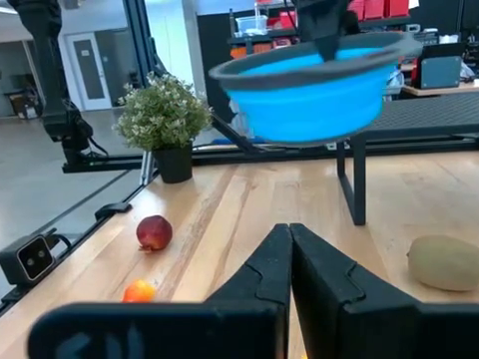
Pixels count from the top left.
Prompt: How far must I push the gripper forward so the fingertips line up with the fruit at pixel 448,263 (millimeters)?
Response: 166 mm

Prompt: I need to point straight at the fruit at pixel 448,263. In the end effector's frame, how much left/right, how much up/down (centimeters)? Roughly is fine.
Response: 18 cm right; 13 cm down

